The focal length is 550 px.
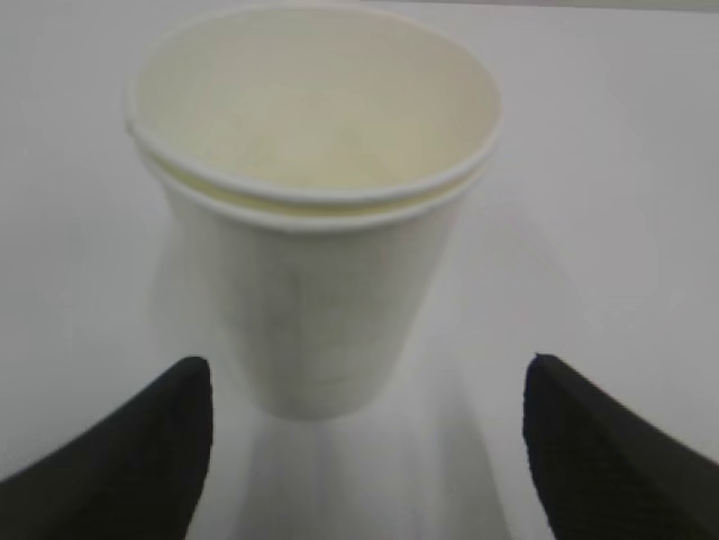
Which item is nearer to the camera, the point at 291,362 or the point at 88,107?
the point at 291,362

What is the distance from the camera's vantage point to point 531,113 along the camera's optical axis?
261mm

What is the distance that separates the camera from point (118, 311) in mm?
163

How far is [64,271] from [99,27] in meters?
0.175

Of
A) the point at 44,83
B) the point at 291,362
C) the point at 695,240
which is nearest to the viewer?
the point at 291,362

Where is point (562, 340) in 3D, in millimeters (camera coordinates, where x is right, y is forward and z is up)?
(61, 167, -27)

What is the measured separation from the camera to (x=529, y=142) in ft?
0.799

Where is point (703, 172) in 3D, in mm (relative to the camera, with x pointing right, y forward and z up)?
(146, 237, 34)

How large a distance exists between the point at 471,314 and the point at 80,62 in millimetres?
218

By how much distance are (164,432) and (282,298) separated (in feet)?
0.094

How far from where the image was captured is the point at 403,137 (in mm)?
136

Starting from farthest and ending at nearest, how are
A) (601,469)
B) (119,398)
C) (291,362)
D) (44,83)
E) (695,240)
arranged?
(44,83), (695,240), (119,398), (291,362), (601,469)

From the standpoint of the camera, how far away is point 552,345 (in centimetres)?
16.6

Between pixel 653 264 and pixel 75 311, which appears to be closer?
pixel 75 311

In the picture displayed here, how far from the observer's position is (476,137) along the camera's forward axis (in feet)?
0.777

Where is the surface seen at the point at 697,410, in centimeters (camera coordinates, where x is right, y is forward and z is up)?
(9.3, 15.4, -4.4)

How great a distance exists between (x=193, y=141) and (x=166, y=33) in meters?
0.211

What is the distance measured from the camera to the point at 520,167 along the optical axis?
0.755 ft

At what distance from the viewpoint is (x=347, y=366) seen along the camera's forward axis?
0.124 m

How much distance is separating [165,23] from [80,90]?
77 millimetres

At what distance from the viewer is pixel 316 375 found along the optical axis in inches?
4.89

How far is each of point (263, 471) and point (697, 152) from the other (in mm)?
229

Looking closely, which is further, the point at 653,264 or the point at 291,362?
the point at 653,264
